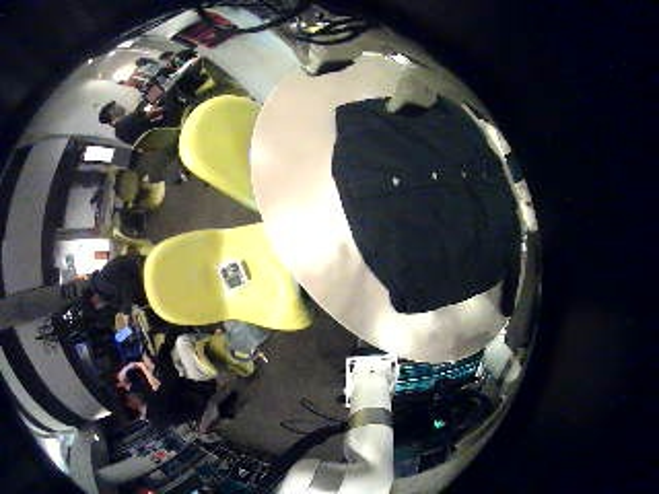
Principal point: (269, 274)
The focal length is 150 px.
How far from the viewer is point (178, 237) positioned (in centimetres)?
60.6

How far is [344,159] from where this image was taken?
8.88 inches

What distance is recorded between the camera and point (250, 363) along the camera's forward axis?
1399 mm

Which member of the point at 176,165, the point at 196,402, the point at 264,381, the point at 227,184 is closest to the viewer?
the point at 227,184

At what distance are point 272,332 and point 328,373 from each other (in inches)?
23.12

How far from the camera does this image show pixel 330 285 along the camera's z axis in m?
0.277

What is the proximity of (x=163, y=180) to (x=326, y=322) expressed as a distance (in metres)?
2.943

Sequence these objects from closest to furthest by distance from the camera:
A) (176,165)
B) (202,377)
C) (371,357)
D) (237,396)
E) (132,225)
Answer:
(371,357) < (202,377) < (237,396) < (176,165) < (132,225)

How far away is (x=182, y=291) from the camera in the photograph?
665mm

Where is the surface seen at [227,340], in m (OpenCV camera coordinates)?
(-0.383, 0.630, 1.360)

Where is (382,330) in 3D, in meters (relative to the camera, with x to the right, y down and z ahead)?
(0.213, 0.106, 0.237)

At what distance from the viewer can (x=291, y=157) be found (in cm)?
27.9

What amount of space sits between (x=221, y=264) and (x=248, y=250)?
0.621ft

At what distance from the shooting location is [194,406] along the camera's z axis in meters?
0.763

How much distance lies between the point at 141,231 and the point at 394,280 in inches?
146.37

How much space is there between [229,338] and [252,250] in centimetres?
95.3

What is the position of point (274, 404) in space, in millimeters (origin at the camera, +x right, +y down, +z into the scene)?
(74, 1428, 1363)

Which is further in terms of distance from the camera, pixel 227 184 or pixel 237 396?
pixel 237 396

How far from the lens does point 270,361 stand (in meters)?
1.321

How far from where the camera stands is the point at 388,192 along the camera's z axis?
0.659 feet

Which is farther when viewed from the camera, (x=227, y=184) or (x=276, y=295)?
(x=276, y=295)

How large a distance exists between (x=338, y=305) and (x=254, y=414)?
217.3 cm

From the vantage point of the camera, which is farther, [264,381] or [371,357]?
[264,381]
